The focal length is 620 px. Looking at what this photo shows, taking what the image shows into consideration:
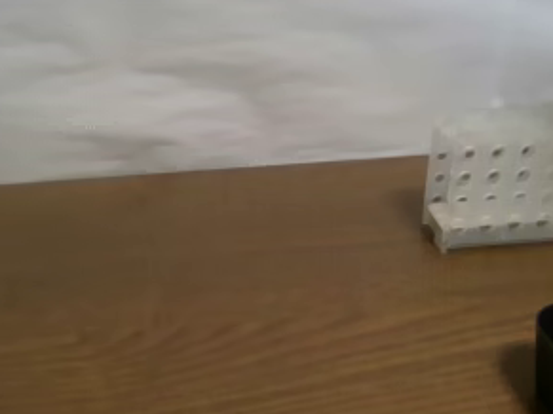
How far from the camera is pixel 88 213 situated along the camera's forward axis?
557mm

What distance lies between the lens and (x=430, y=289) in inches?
17.40

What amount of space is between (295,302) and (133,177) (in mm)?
274

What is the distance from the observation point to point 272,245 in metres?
0.500

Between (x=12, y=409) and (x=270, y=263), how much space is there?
0.706 feet

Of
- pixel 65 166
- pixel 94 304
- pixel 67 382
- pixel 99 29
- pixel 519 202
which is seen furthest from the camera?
pixel 65 166

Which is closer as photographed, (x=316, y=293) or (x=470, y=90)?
(x=316, y=293)

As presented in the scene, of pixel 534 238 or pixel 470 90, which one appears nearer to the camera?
pixel 534 238

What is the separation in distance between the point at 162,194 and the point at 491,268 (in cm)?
30.1

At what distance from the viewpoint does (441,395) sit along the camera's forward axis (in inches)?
13.70

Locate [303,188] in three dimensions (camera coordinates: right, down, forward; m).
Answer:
(0.024, -0.016, 0.593)

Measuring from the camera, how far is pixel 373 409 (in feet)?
1.110

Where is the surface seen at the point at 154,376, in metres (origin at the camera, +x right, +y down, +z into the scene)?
(-0.074, 0.103, 0.362)

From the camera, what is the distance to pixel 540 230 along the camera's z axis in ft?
1.602

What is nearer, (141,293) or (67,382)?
(67,382)

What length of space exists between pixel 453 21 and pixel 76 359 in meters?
0.457

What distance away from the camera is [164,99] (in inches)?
23.75

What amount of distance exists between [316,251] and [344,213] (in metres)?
0.069

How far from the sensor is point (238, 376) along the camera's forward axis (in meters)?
0.362

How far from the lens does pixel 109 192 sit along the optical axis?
0.598 meters

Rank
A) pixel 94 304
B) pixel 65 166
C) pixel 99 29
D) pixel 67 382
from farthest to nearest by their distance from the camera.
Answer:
pixel 65 166 > pixel 99 29 > pixel 94 304 > pixel 67 382

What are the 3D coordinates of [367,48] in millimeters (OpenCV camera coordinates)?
(85, -150, 605)

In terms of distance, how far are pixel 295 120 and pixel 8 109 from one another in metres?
0.284
